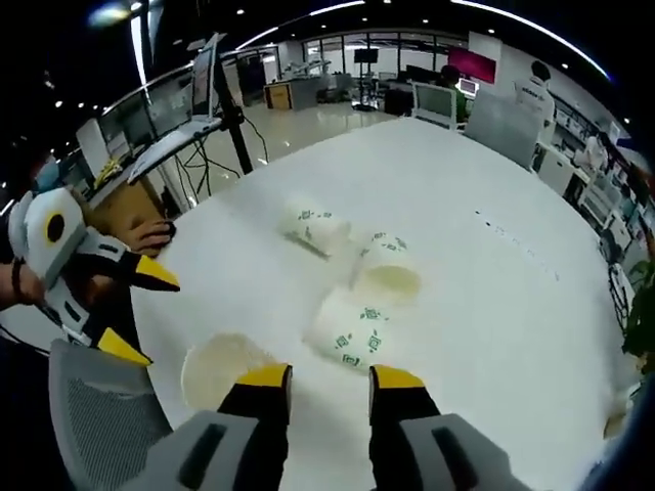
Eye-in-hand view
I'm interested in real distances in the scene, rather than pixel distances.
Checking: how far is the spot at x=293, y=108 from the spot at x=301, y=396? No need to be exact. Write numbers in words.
four hundred seventy-five centimetres
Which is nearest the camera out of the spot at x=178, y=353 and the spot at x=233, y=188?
the spot at x=178, y=353
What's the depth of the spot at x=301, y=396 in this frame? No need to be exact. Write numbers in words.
nineteen centimetres
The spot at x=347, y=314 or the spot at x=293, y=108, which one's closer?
the spot at x=347, y=314
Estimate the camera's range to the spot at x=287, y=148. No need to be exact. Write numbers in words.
two hundred thirty-four centimetres
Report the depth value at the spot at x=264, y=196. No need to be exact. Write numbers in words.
forty-one centimetres
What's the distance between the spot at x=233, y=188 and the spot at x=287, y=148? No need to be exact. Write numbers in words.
two hundred twenty-five centimetres
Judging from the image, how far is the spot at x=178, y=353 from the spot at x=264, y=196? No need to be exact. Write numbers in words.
thirty-three centimetres
